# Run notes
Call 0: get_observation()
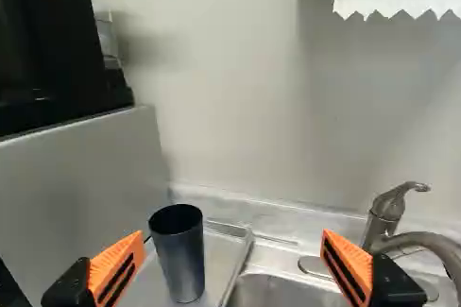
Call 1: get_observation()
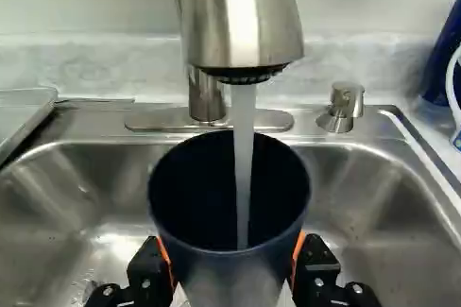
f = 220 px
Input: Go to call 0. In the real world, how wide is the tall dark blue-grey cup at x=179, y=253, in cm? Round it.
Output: 7 centimetres
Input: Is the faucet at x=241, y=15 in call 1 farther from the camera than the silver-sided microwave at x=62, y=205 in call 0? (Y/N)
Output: N
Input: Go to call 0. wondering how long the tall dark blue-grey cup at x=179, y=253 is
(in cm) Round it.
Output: 18 centimetres
